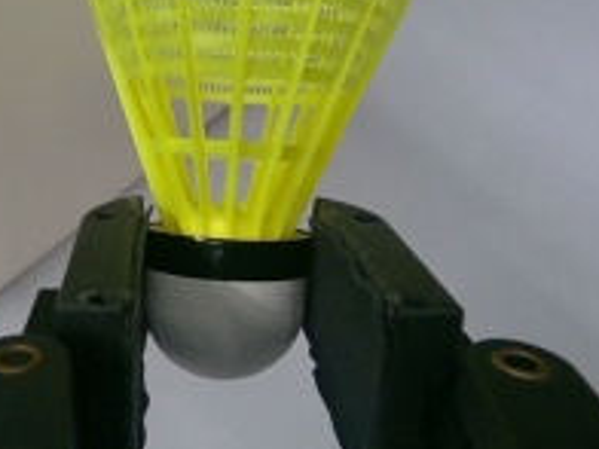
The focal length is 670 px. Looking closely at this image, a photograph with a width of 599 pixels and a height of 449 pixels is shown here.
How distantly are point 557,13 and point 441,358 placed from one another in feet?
0.823

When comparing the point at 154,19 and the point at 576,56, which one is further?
the point at 576,56

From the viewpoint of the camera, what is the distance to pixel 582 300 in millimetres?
245

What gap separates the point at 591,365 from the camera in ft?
0.777

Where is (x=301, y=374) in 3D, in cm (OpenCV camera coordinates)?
(-0.1, 5.2, 23.7)

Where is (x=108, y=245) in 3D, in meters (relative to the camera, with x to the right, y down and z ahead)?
(-0.025, 0.003, 0.085)

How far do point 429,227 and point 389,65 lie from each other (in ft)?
0.237

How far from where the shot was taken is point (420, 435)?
7.9 cm

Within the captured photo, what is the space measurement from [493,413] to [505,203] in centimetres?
20.3

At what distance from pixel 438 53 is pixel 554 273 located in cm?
9.8

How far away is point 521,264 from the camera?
25.0cm

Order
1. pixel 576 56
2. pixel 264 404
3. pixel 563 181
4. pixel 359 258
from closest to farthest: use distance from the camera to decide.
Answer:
pixel 359 258 → pixel 264 404 → pixel 563 181 → pixel 576 56

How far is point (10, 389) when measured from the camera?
6.0 centimetres

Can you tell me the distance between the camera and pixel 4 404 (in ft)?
0.189

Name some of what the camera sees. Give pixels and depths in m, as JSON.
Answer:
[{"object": "shuttlecock", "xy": [249, 19], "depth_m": 0.076}]

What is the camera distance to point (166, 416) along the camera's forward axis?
0.232m

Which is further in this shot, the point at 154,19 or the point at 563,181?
the point at 563,181

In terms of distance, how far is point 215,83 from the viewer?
7.9cm
